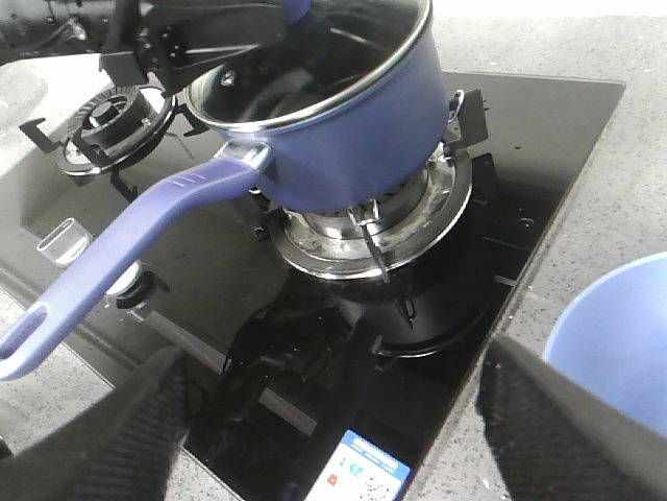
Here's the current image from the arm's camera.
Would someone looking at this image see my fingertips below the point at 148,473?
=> no
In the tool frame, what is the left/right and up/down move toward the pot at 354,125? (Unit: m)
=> 0.012 m to the right / 0.030 m up
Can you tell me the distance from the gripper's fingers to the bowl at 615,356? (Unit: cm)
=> 20.6 cm
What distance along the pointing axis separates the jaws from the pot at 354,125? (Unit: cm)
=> 19.5 cm
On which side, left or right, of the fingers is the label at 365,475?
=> right
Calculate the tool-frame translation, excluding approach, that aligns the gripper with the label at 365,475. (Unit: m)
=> 0.017 m to the right / 0.159 m down
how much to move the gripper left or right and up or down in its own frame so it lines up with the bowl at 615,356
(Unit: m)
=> 0.144 m to the right / 0.078 m down
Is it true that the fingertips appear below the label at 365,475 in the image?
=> no
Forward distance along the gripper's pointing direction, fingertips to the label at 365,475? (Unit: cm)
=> 12.9 cm
